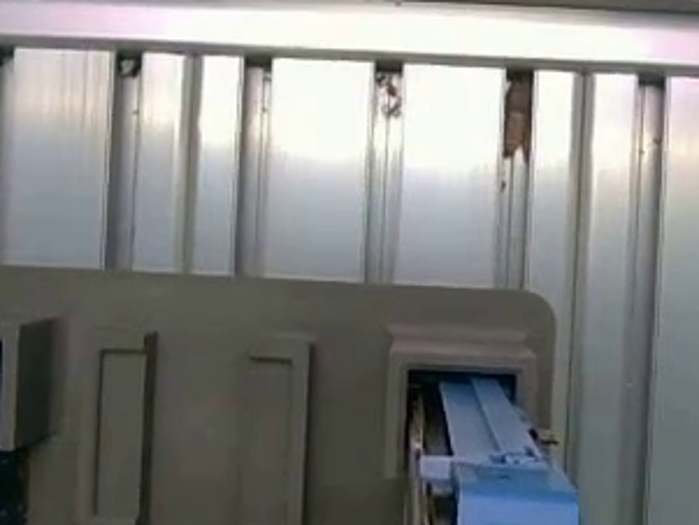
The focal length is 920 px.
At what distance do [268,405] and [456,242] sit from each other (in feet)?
0.241

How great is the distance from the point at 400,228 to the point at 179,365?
0.077m

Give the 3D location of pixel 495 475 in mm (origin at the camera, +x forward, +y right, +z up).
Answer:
(149, 24, -34)

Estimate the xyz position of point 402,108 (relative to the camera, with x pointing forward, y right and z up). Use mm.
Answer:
(281, 17, 47)

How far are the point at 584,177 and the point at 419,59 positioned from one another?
0.203ft

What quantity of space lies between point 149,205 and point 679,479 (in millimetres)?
182

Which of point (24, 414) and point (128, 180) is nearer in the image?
point (24, 414)

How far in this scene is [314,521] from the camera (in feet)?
0.896

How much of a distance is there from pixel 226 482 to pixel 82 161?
0.107 metres

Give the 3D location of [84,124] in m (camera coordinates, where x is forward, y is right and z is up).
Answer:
(0.288, -0.081, 0.043)

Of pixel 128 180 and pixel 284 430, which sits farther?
pixel 128 180

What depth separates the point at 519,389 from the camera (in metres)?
0.236

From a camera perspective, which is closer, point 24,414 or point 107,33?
point 24,414

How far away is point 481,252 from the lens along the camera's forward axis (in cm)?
27.8

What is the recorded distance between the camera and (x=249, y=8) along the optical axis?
0.930ft

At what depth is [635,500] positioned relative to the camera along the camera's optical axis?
27.6 cm

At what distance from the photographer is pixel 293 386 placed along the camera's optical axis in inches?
10.44

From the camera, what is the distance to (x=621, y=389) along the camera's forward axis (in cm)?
27.5

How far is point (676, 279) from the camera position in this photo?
273 mm

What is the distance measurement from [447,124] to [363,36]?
1.46 inches

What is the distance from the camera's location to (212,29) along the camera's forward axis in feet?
0.931
